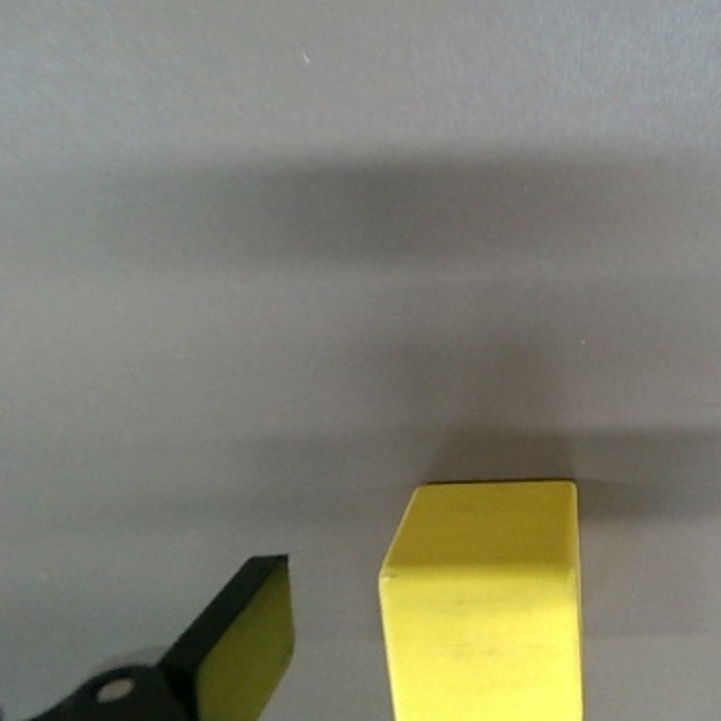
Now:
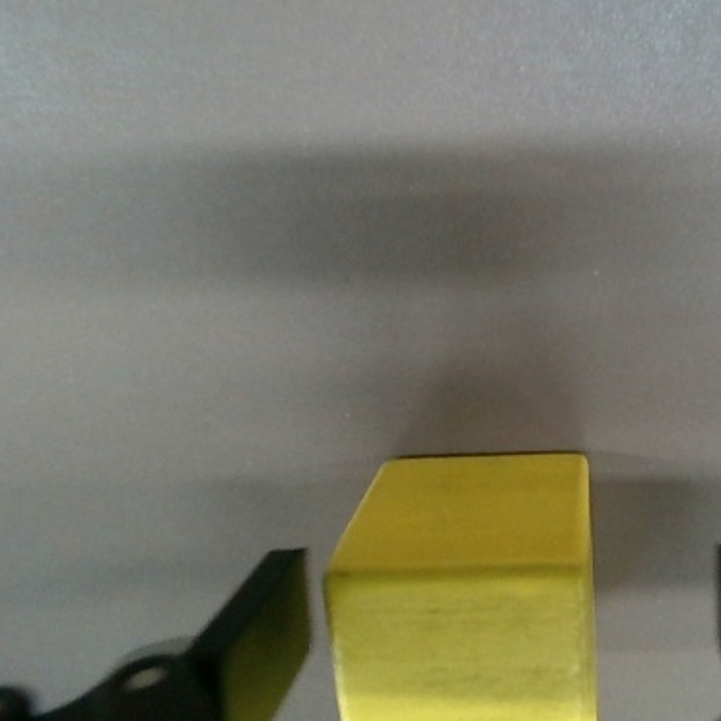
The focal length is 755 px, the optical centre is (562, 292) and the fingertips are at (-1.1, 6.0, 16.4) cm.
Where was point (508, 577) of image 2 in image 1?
[518, 575]
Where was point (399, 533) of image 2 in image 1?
[433, 543]
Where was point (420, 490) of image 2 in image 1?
[450, 509]
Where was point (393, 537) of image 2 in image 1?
[430, 545]
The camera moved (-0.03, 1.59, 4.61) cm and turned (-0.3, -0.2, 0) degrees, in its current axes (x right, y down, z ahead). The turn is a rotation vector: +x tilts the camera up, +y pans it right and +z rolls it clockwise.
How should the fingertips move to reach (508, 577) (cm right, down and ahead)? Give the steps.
Match in image 1: (518, 575)
Lens distortion: small
Corrected for the turn = (518, 575) rotated by (0.3, 0.2, 0) degrees = (521, 570)
Parallax in x = 521 − 508 = 13 px
Pixels from centre = 521 − 562 = -41 px
Depth = (focal length × move right − pixels from centre × move ahead) / parallax = (755 × (-0.03) − (-41) × 4.61) / 13 = (-22.65 − (-189.01)) / 13 = 166.36 / 13 = 12.8 cm
Right of the camera = (x − centre x) × depth / focal length = (508 − 562) × 12.8 / 755 = -0.9 cm
Down from the camera = (y − centre y) × depth / focal length = (577 − 292) × 12.8 / 755 = 4.8 cm
From the fingertips = (right, down, depth) − fingertips = (-0.9, 4.8, 12.8) − (-1.1, 6.0, 16.4) = (0.2, -1.2, -3.6) cm
If I closed now, would that point be between the fingertips? maybe
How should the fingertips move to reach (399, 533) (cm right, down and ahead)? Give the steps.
Match in image 1: (433, 543)
Lens distortion: small
Corrected for the turn = (433, 543) rotated by (0.3, 0.2, 0) degrees = (436, 538)
Parallax in x = 436 − 399 = 37 px
Pixels from centre = 436 − 562 = -126 px
Depth = (focal length × move right − pixels from centre × move ahead) / parallax = (755 × (-0.03) − (-126) × 4.61) / 37 = (-22.65 − (-580.86)) / 37 = 558.21 / 37 = 15.1 cm
Right of the camera = (x − centre x) × depth / focal length = (399 − 562) × 15.1 / 755 = -3.3 cm
Down from the camera = (y − centre y) × depth / focal length = (533 − 292) × 15.1 / 755 = 4.8 cm
From the fingertips = (right, down, depth) − fingertips = (-3.3, 4.8, 15.1) − (-1.1, 6.0, 16.4) = (-2.2, -1.2, -1.3) cm
If I closed now, would that point be between the fingertips? maybe
